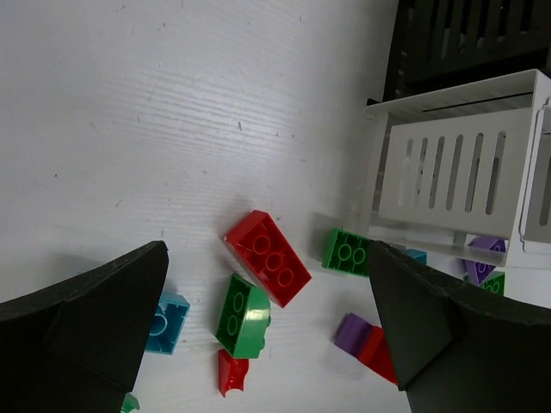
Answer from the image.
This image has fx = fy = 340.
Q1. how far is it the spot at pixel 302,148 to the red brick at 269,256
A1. 8.8 cm

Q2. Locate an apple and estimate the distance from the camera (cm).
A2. apple not found

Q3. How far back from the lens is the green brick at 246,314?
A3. 21.4 cm

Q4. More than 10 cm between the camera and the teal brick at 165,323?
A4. yes

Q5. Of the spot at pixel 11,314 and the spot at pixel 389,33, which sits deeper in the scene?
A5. the spot at pixel 389,33

